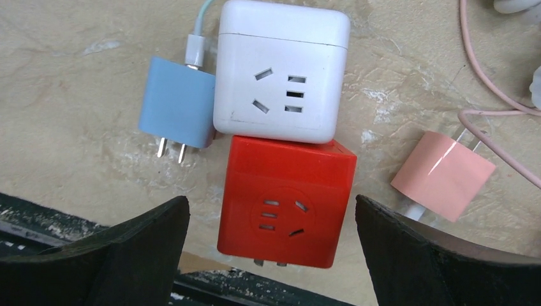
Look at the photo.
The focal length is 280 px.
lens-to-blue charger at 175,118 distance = 0.151 m.
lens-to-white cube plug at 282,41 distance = 0.114 m.
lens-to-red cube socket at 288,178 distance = 0.125 m.
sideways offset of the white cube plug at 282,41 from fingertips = 0.005 m to the right.
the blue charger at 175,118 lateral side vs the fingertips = Left.
